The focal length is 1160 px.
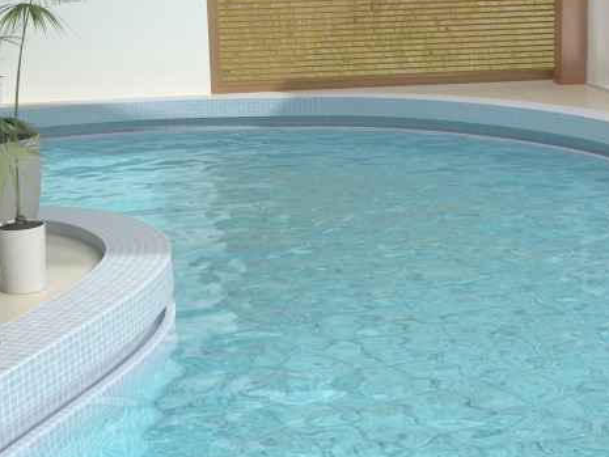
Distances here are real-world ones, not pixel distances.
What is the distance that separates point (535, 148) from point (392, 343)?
554cm

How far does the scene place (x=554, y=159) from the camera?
1018cm

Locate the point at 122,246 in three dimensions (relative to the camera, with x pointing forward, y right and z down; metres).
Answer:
(6.24, -0.98, 0.10)

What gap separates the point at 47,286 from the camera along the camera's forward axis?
5.84 meters

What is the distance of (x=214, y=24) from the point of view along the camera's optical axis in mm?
13193

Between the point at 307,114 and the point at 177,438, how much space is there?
316 inches

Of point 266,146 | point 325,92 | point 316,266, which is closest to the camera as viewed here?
point 316,266

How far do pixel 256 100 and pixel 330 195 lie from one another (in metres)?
3.67

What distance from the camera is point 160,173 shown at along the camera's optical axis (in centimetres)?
1010

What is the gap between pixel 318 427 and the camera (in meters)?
4.67

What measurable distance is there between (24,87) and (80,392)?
8.47m

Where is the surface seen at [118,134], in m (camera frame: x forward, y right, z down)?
(12.39, -1.99, -1.01)

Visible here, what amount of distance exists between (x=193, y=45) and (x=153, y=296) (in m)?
7.81

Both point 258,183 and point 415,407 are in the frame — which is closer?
point 415,407

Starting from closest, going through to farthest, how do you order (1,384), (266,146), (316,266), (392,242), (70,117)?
(1,384) < (316,266) < (392,242) < (266,146) < (70,117)

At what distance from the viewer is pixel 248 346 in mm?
5641

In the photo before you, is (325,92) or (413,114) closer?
(413,114)

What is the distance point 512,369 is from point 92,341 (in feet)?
6.09

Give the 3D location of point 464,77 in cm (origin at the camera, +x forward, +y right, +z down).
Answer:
(1361, 188, -178)

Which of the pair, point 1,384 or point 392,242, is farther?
point 392,242

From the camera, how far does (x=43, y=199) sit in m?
9.18

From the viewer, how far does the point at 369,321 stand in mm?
5949

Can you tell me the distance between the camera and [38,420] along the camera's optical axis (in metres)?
4.83
